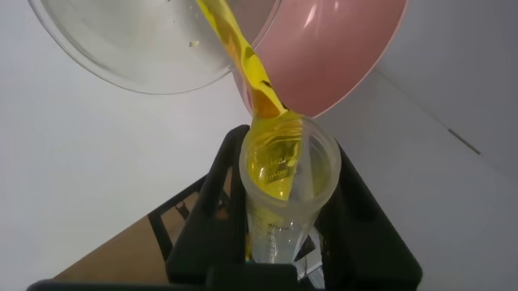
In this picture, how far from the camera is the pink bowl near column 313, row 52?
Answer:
0.264m
